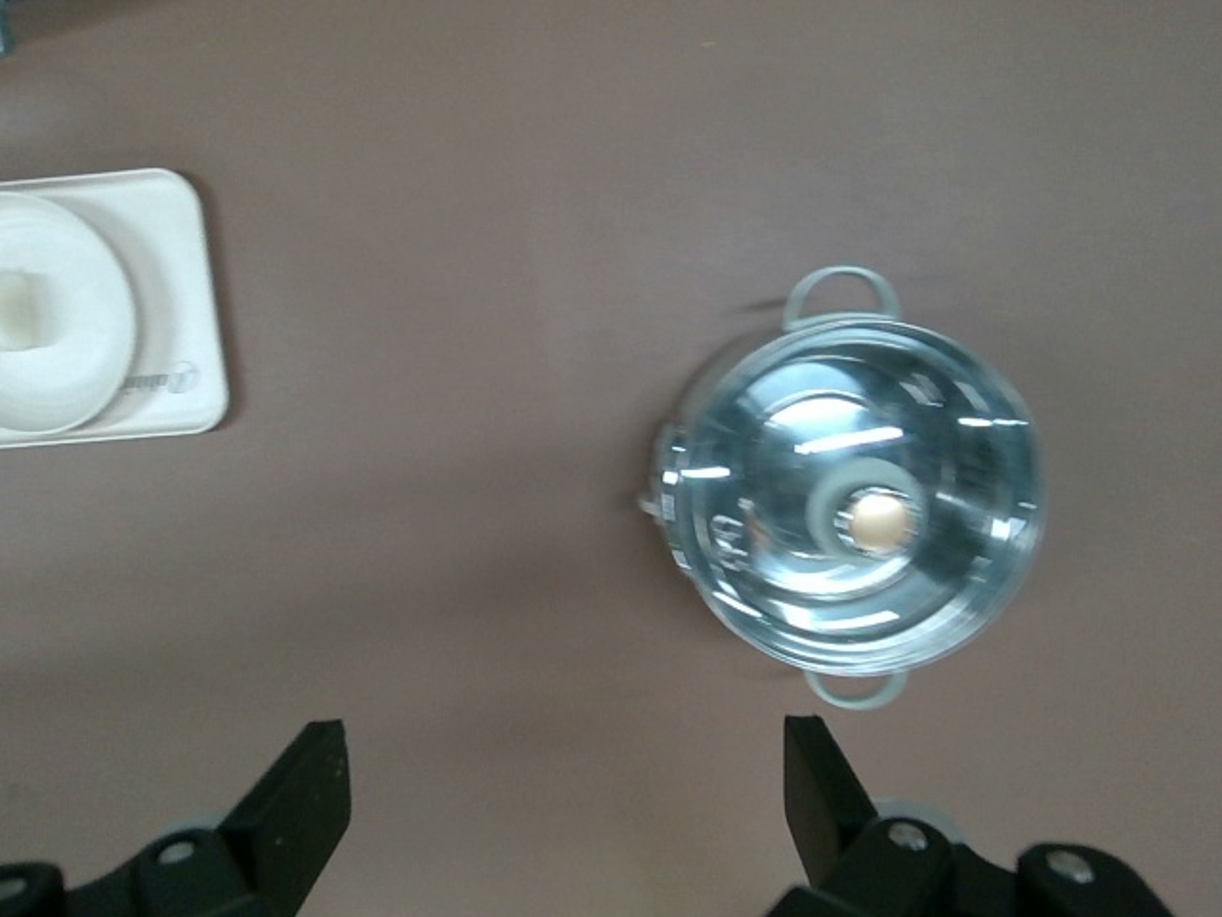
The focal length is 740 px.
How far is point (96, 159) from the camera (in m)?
0.61
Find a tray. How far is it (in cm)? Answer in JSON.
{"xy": [178, 287], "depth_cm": 62.0}
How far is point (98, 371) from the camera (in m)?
0.63
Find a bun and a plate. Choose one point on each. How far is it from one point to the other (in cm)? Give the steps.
Bun: pixel (21, 308), depth ≈ 62.6 cm
Plate: pixel (77, 362), depth ≈ 63.4 cm
Offset across the image ≈ 6.1 cm
Depth offset = 63.4 − 62.6 = 0.8 cm
Straight-line distance = √(offset across the image² + depth offset²) = √(6.1² + 0.8²) = 6.2 cm
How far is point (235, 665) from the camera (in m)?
0.67
